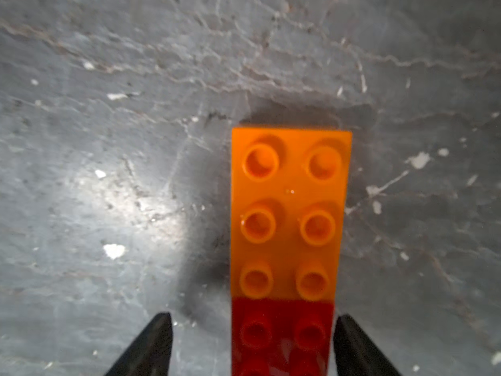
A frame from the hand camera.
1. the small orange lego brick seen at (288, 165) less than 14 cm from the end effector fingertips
yep
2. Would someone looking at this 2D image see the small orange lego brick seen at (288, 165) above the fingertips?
yep
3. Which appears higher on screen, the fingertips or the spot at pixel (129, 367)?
the fingertips
